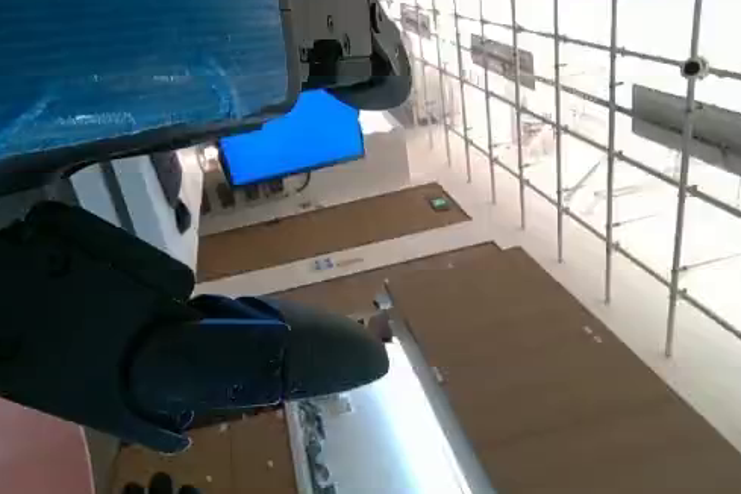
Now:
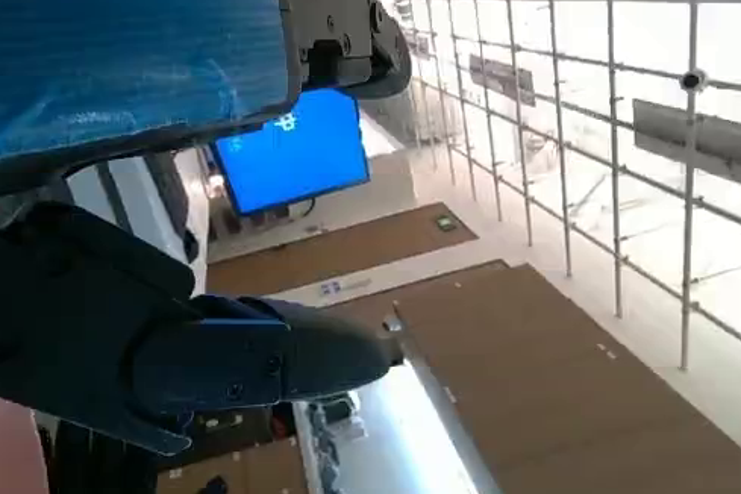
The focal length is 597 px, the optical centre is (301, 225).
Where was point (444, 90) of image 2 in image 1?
[444, 69]
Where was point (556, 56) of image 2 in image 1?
[558, 39]
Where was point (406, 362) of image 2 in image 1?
[395, 340]
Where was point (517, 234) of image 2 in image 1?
[510, 216]
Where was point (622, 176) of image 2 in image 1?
[617, 162]
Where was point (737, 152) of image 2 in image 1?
[733, 142]
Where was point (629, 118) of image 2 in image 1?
[628, 104]
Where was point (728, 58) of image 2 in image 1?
[730, 46]
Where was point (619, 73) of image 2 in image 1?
[620, 58]
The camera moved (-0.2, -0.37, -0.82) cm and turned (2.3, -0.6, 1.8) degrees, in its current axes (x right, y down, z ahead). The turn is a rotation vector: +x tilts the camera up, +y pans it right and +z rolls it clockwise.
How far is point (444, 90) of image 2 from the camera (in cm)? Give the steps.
In image 1: (444, 69)
Lens distortion: small
Corrected for the turn = (444, 69) rotated by (-2.3, 0.6, -1.8) degrees = (445, 90)
Disparity in x = 445 − 444 = 1 px, too small to triangulate
Depth by eye ≈ 500.5 cm
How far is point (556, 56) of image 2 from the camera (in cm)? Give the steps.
In image 1: (558, 39)
Lens distortion: small
Corrected for the turn = (558, 39) rotated by (-2.3, 0.6, -1.8) degrees = (557, 56)
Disparity in x = 557 − 556 = 1 px, too small to triangulate
Depth by eye ≈ 361.0 cm
